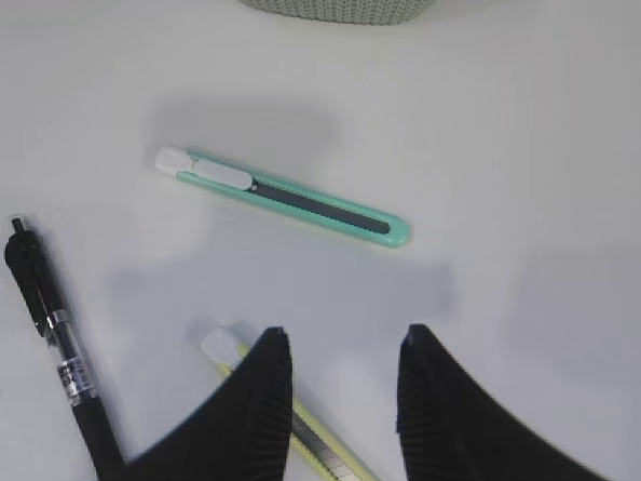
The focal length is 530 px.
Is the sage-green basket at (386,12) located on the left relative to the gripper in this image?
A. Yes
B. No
B
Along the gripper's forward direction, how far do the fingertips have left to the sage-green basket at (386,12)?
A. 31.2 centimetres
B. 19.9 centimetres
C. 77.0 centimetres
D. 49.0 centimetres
B
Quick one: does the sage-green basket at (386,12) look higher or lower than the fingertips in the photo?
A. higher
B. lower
A
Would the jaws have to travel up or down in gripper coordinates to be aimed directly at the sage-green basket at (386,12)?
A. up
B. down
A
